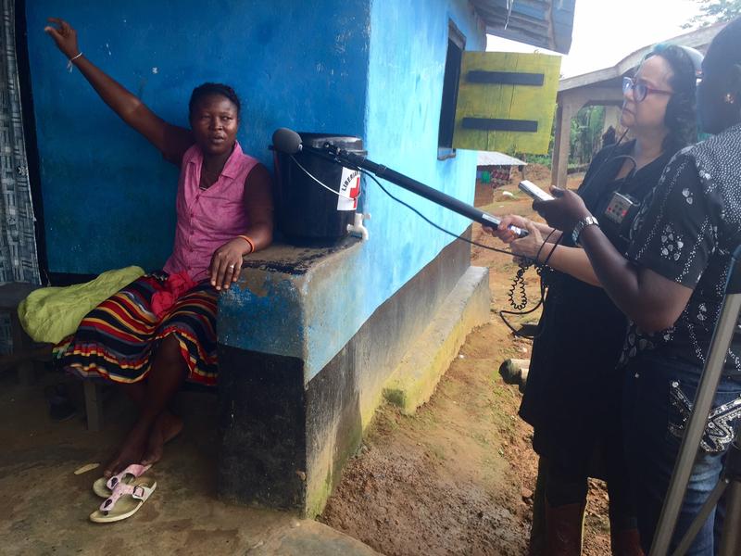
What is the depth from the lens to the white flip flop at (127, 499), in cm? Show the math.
Edge pixels: (146, 476), (102, 523)
True size across the view ≈ 25.6 cm
Size in the image = √((146 - 102)² + (523 - 476)²) = 64 px
Focal length ≈ 560 px
Depth = focal length · true size / size in the image = 560 · 25.6 / 64 = 224.0 cm
